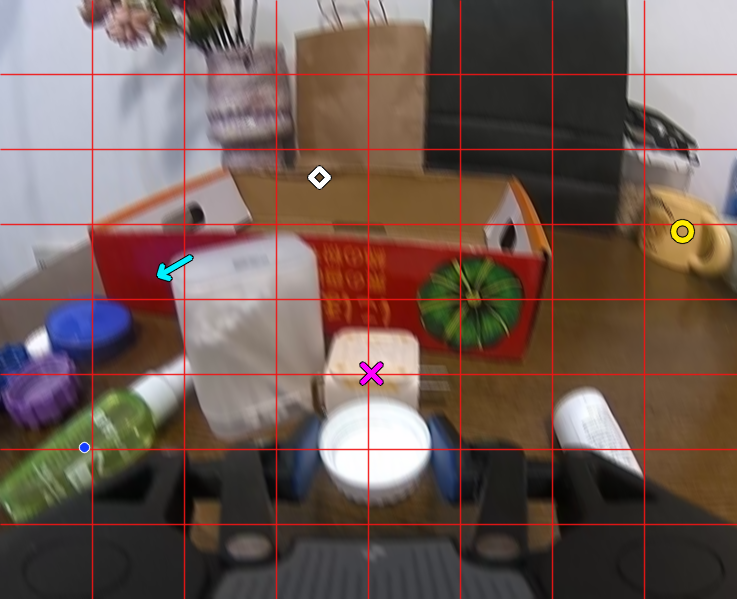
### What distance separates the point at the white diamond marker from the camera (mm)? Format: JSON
{"value_mm": 452}

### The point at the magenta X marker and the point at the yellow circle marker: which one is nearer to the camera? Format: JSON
{"value": "point at the magenta X marker"}

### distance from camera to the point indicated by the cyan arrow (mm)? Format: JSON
{"value_mm": 275}

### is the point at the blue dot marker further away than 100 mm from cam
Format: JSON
{"value": true}

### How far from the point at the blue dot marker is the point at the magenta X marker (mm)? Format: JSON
{"value_mm": 133}

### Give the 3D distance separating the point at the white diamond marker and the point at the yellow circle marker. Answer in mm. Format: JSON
{"value_mm": 416}

